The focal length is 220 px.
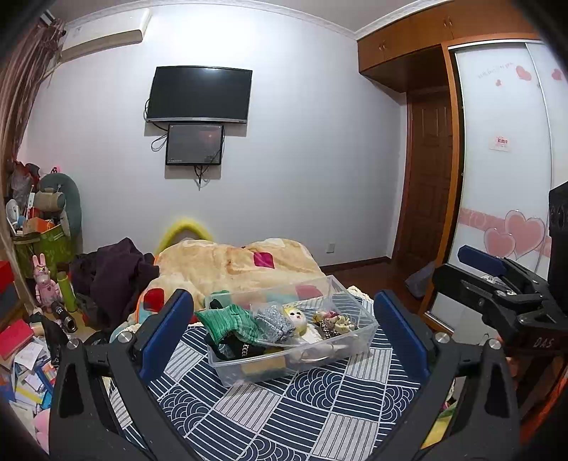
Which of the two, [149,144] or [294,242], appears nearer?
[294,242]

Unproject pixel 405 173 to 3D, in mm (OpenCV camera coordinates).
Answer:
(1345, -628, 2106)

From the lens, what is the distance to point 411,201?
2.065 m

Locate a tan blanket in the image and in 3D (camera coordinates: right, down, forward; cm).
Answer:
(231, 262), at (-20.8, 12.9, 83.0)

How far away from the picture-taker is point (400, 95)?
1941 millimetres

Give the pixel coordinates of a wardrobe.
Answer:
[503, 177]

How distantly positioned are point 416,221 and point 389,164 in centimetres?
67.8

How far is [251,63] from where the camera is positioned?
133.6cm

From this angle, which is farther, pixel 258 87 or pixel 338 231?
pixel 338 231

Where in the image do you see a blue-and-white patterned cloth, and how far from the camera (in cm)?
(284, 407), 23.0 cm

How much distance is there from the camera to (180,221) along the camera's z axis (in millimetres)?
1477

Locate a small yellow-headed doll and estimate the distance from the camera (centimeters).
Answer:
(298, 317), 33.4 centimeters

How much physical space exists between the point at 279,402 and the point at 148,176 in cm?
156.2

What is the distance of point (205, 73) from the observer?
118.3cm

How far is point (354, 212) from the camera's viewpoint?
81.34 inches

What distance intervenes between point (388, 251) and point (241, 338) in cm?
249.8

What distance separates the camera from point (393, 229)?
7.623 feet

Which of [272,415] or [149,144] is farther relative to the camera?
[149,144]

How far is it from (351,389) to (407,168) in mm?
2404

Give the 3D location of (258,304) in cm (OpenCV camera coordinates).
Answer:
(-5.1, 14.6, 40.8)

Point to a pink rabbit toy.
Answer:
[44,279]

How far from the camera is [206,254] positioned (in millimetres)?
836

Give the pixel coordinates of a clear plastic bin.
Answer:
[359,340]
